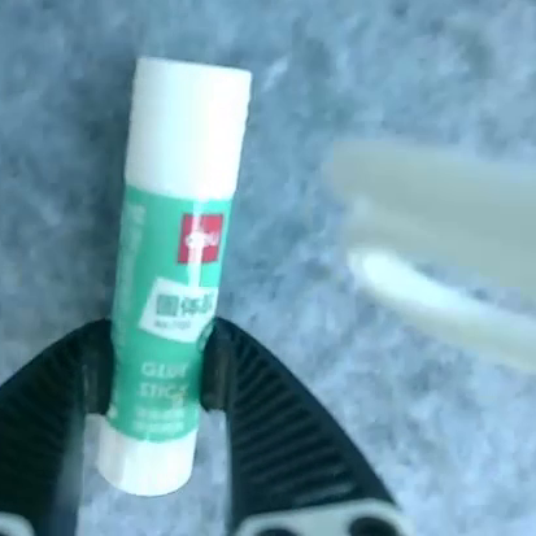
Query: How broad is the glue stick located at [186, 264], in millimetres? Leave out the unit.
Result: 19
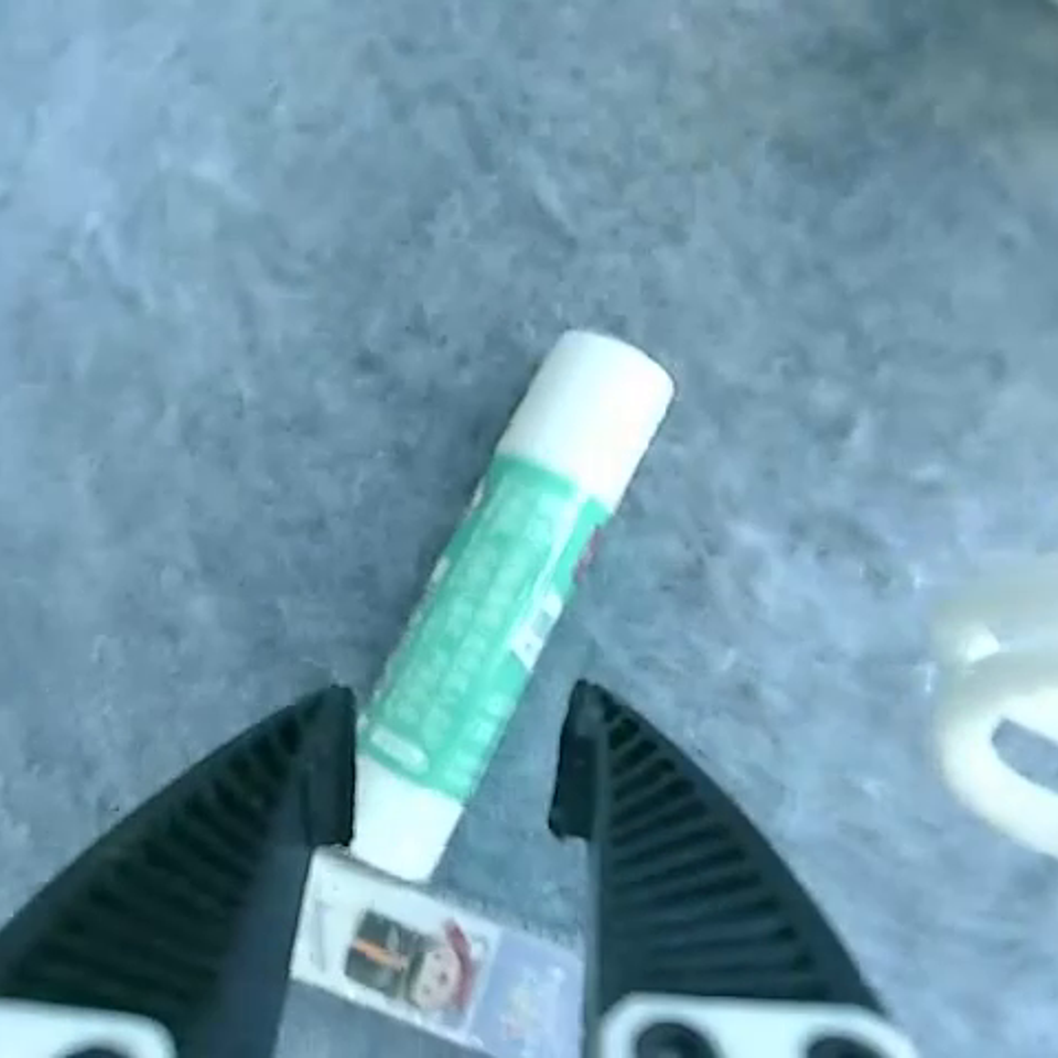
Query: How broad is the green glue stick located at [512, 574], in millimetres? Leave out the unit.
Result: 19
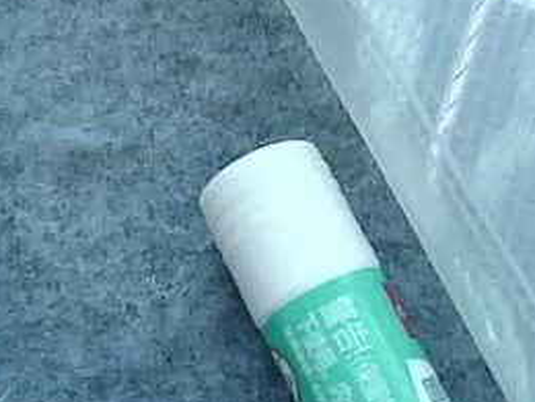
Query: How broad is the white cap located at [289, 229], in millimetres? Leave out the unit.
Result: 20
